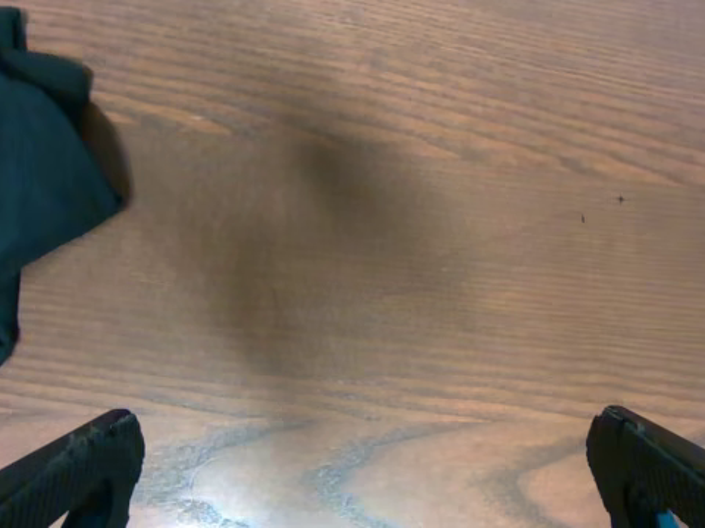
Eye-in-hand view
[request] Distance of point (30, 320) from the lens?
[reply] 27.6 centimeters
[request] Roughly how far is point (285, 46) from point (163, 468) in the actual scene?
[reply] 28.8 centimeters
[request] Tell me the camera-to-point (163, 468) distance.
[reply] 26.7 centimeters
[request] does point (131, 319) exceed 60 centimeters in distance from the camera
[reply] No
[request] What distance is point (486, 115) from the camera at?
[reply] 35.4 centimeters
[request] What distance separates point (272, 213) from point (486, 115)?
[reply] 17.7 centimeters
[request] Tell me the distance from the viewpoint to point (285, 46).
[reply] 34.5 centimeters
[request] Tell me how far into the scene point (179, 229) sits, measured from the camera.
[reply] 30.1 centimeters
